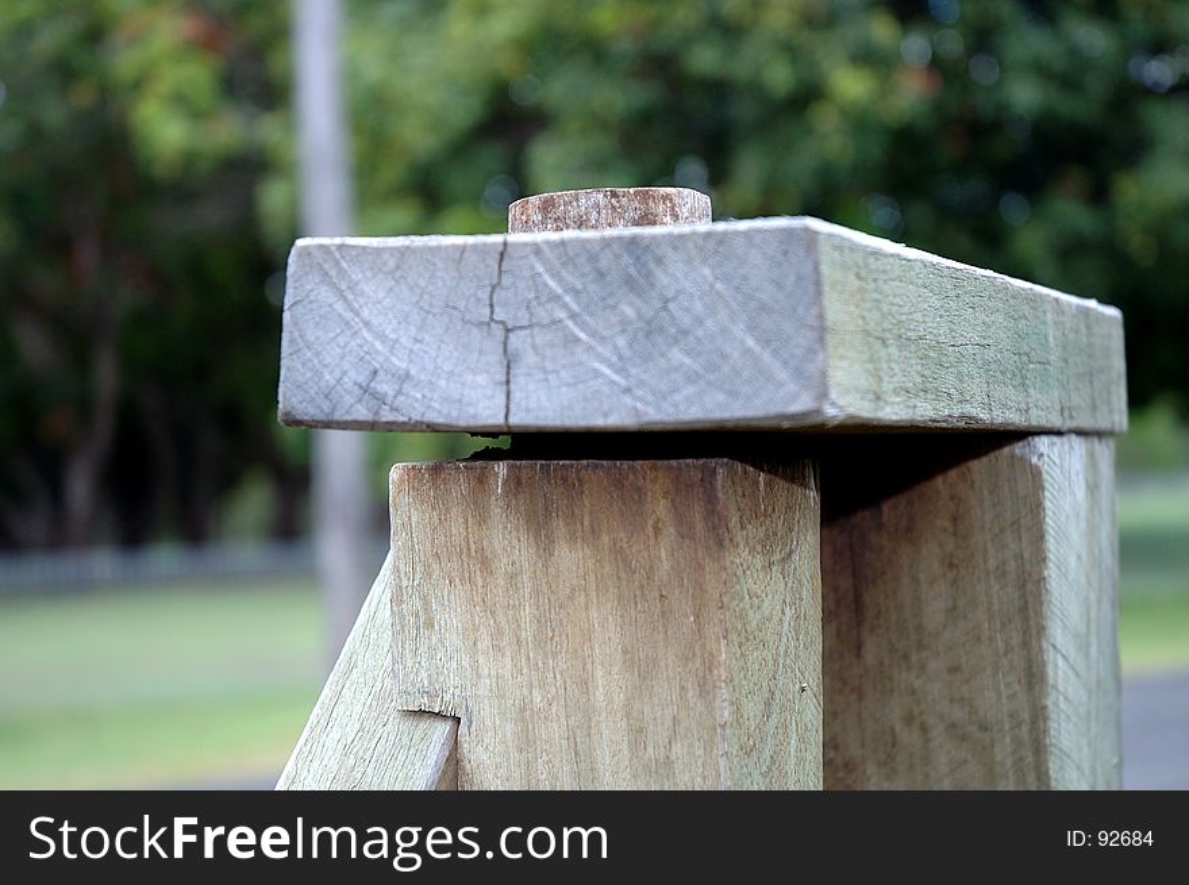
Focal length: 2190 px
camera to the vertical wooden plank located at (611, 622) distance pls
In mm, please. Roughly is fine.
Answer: ~577 mm
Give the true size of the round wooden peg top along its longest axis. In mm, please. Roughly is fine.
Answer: ~56 mm
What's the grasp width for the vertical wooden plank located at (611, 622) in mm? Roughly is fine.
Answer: ~113 mm
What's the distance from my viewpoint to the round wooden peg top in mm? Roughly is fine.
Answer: ~608 mm
